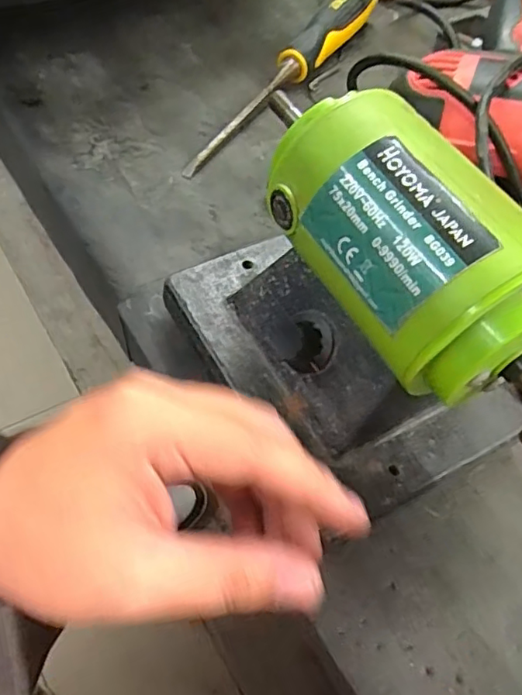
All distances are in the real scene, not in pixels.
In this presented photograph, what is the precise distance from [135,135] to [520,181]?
0.809ft

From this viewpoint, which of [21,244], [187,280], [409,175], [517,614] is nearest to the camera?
[409,175]

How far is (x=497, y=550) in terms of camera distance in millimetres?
269

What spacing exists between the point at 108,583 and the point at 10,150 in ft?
1.053

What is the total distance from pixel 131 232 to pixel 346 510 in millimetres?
219

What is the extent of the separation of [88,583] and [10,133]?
1.078ft

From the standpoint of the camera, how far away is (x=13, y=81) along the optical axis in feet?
1.336

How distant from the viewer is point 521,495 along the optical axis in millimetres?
285

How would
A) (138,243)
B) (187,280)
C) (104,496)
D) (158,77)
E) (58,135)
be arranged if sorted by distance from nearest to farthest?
(104,496) < (187,280) < (138,243) < (58,135) < (158,77)

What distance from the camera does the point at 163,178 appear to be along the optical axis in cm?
37.1

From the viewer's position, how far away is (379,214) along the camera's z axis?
206 millimetres

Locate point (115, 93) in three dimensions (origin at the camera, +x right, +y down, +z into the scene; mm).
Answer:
(-105, -183, 410)

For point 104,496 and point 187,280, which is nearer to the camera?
point 104,496

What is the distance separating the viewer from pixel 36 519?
0.578 ft

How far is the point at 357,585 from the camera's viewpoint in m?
0.252

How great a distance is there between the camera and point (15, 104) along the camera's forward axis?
1.292 ft

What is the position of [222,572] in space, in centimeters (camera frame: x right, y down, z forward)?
(-1.3, 7.3, 18.7)

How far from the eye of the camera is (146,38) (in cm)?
44.4

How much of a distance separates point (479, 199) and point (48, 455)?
0.549 feet

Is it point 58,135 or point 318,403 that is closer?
point 318,403

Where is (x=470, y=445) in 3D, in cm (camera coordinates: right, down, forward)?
(9.3, 4.4, 26.6)

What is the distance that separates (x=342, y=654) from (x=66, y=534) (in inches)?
5.21
